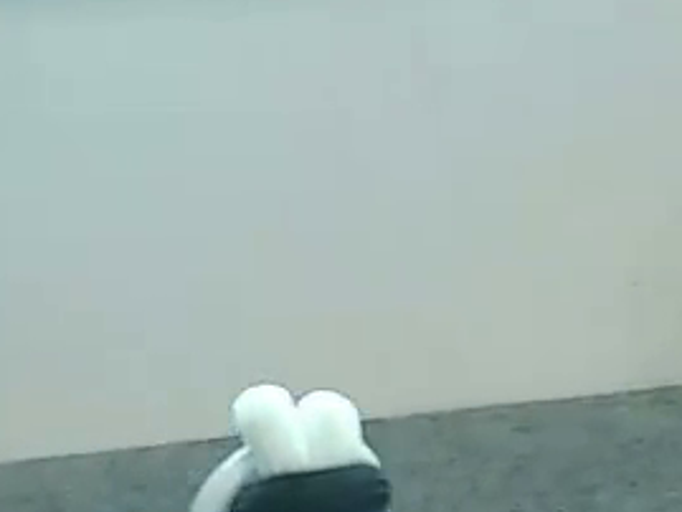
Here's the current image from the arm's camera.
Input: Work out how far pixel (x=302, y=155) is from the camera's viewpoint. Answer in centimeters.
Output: I'd estimate 50.2 cm.
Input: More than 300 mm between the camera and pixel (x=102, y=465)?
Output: Yes
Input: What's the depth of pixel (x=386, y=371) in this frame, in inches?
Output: The depth is 21.7 in.
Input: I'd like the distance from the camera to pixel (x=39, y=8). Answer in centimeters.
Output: The camera is 46.4 cm from pixel (x=39, y=8).
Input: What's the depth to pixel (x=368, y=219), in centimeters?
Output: Depth: 51.8 cm.
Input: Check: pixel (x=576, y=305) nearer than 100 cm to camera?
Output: Yes
